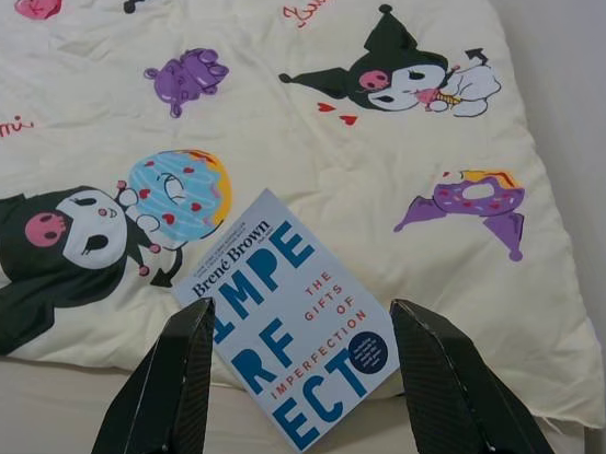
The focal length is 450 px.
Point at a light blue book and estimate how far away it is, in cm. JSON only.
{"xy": [289, 319], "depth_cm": 39.7}
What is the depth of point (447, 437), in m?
0.080
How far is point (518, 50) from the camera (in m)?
0.627
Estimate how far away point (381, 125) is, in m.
0.543
